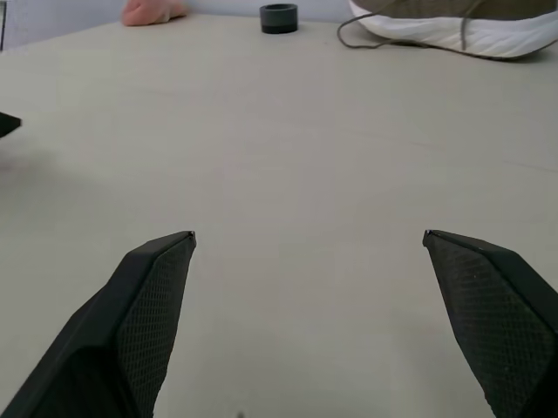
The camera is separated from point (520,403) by 6.2 centimeters.
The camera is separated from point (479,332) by 7.5 centimeters.
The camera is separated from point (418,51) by 45.8 centimeters.
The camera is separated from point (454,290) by 8.7 centimeters.
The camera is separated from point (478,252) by 7.7 centimeters.
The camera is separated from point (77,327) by 5.8 centimeters.
